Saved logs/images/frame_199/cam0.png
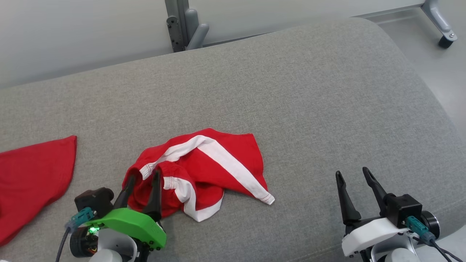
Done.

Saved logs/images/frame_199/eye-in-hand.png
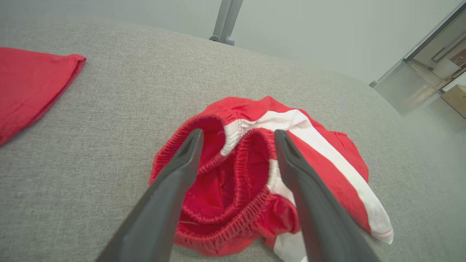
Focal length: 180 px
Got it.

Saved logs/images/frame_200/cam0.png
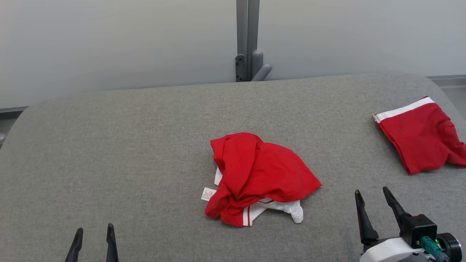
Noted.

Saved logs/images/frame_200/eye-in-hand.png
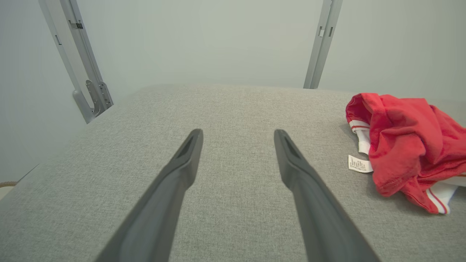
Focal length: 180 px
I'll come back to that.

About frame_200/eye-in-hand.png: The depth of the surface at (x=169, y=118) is 317mm.
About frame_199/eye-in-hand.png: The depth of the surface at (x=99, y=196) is 123mm.
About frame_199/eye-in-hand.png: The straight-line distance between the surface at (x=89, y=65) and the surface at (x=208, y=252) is 218mm.
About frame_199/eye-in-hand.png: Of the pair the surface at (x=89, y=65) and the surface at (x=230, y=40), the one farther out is the surface at (x=230, y=40).
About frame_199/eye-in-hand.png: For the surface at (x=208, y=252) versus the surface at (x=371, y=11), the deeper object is the surface at (x=371, y=11).
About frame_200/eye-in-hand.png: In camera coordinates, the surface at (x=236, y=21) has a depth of 647mm.
